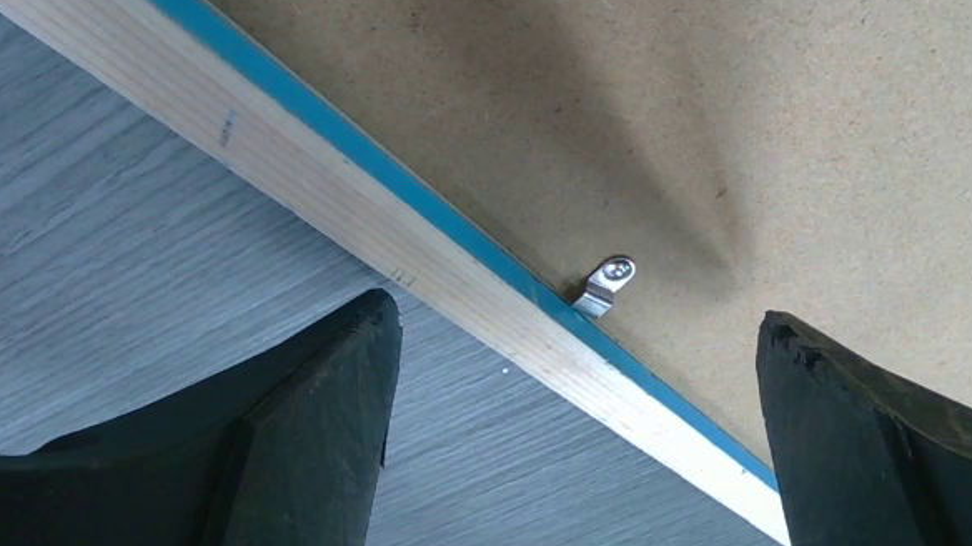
**Question:** When passing the small metal clip at pixel (606, 282) over to the pale wood rail at pixel (307, 163), does the object travel rightward in the photo?
**Answer:** no

**Question:** If the image were rotated 180 degrees, which side of the pale wood rail at pixel (307, 163) would the small metal clip at pixel (606, 282) be on, right or left?
**Answer:** left

**Question:** In top-left-origin pixel coordinates, is the y of the pale wood rail at pixel (307, 163) minus the y of the small metal clip at pixel (606, 282) positive or negative?
**Answer:** negative

**Question:** Reading the photo row by row from the bottom, which of the pale wood rail at pixel (307, 163) or the small metal clip at pixel (606, 282) would you reach first?
**Answer:** the small metal clip

